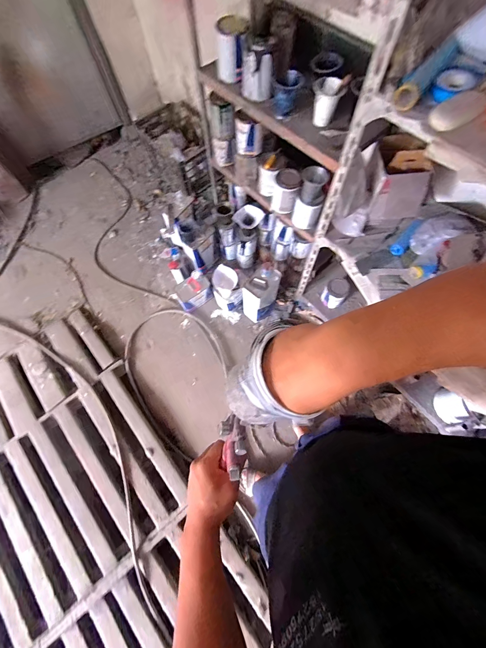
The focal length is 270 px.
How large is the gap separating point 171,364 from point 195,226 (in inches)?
28.93

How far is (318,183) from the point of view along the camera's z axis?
0.99 metres

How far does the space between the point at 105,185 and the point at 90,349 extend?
120.7cm

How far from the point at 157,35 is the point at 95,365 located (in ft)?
6.36

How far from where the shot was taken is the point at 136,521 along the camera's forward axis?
116.2 centimetres

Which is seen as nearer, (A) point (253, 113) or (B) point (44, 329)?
(A) point (253, 113)

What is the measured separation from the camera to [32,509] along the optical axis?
119.0 cm

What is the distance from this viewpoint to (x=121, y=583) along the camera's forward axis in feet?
3.57

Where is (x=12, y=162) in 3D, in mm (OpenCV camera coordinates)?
(-1645, -1155, 1916)

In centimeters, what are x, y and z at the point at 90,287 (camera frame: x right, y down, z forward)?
(-92.0, -21.9, 162.0)

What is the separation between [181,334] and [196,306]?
0.20 meters

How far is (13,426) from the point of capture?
4.371 feet

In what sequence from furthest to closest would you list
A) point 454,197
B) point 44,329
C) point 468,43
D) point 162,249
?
point 162,249 > point 44,329 > point 454,197 > point 468,43

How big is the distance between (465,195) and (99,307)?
1.74 meters

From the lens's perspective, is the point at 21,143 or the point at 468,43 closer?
the point at 468,43

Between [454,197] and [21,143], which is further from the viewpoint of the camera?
[21,143]

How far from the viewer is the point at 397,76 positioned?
51.5cm

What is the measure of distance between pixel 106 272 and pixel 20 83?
1.36 meters

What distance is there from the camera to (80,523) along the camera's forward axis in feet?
3.81

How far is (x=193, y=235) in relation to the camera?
1384 mm

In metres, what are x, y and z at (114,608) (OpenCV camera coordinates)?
(-0.506, 1.118, 1.054)

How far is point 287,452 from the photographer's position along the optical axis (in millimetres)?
1253

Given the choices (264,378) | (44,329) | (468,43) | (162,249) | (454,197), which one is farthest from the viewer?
(162,249)
